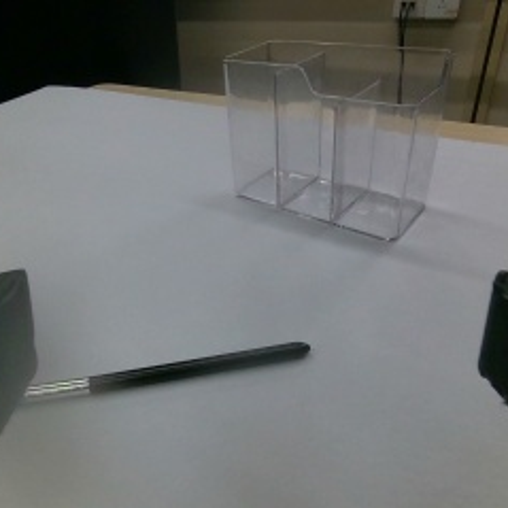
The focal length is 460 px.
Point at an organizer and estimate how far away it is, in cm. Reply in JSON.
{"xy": [334, 105], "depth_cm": 26.1}
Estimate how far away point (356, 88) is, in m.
0.305
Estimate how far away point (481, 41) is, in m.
1.266
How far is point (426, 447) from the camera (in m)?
0.173
